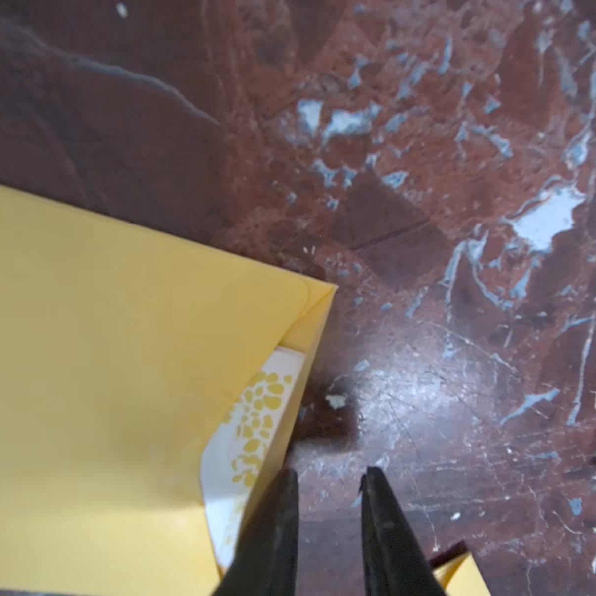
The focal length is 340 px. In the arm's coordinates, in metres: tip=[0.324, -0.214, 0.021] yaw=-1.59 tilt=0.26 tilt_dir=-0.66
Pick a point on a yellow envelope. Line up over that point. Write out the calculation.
Yellow envelope: pixel (65, 340)
Going straight down, the gripper lands at: (325, 458)
Error right in the image: about -0.064 m
Error up in the image: about 0.044 m
Image right, in the arm's axes = (cos(yaw), sin(yaw)) = (cos(-1.59), sin(-1.59)) = (-0.019, -1.000)
Image up, in the arm's axes = (-sin(yaw), cos(yaw)) = (1.000, -0.019)
Move = error right * image right + error up * image up = -0.064 * (-0.019, -1.000) + 0.044 * (1.000, -0.019) = (0.045, 0.063) m
Goal = tip + move = (0.324, -0.214) + (0.045, 0.063) = (0.369, -0.151) m
Length of the move = sqrt(0.045^2 + 0.063^2) = 0.077 m
Lined up before the move (within 0.02 m)? 0.077 >= 0.02, so no
